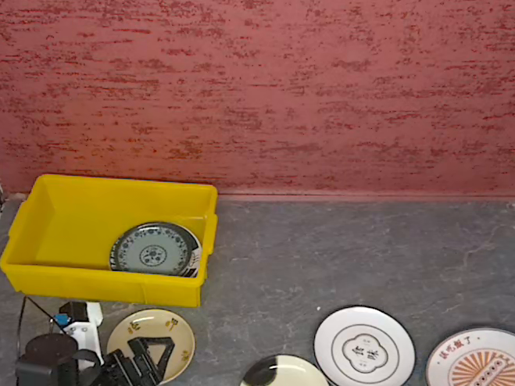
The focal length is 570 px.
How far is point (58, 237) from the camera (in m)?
1.172
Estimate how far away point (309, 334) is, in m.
1.031
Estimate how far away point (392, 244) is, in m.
1.174
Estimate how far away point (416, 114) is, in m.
1.111
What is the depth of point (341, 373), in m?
0.974
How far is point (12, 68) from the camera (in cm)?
104.3
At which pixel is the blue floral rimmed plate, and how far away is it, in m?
(142, 248), 1.138 m
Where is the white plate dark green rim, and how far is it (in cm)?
(191, 269), 109.7 cm
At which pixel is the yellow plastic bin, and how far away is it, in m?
(64, 230), 1.183 m
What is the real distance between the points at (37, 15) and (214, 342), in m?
0.639
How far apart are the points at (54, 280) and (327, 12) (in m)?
0.669
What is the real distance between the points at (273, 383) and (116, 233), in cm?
46.3
